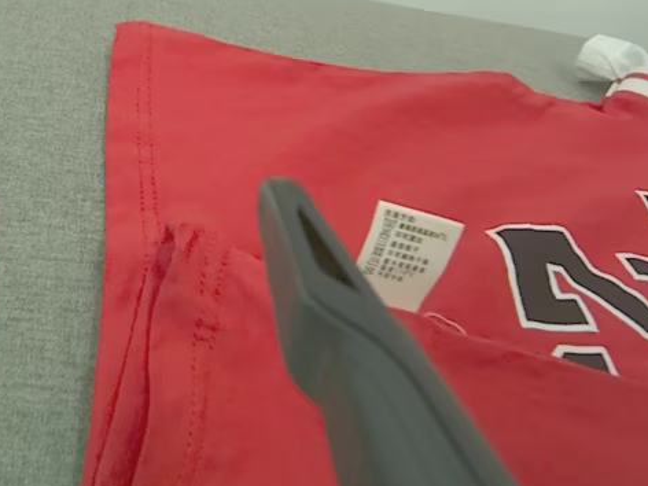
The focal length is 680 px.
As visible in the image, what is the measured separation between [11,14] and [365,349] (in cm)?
27.0

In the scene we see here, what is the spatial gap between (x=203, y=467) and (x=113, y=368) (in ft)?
0.11

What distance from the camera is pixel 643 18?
2.361 ft

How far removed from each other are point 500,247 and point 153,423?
14.5cm

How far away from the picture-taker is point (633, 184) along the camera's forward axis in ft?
1.07

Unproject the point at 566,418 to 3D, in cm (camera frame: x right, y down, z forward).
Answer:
(6.2, 4.6, 21.7)

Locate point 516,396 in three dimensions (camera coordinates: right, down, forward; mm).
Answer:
(50, 41, 215)

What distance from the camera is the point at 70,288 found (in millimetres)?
187

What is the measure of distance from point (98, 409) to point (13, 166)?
3.59 inches

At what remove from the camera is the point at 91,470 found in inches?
6.19

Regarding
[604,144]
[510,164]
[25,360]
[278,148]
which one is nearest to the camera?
[25,360]

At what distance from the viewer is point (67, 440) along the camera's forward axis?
0.531ft

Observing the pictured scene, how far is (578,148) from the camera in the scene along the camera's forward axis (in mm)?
336

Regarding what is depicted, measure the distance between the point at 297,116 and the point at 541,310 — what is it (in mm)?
109

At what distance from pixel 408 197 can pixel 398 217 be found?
69 mm

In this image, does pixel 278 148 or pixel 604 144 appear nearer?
pixel 278 148

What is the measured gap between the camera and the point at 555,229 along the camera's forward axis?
0.916 feet

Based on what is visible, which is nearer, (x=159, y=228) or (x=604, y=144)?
(x=159, y=228)

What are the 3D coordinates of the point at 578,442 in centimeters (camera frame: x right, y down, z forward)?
(6.4, 5.1, 21.2)

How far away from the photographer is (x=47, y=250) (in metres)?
0.19

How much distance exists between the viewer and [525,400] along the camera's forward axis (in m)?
0.21

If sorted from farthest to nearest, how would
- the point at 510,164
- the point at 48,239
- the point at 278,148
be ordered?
1. the point at 510,164
2. the point at 278,148
3. the point at 48,239
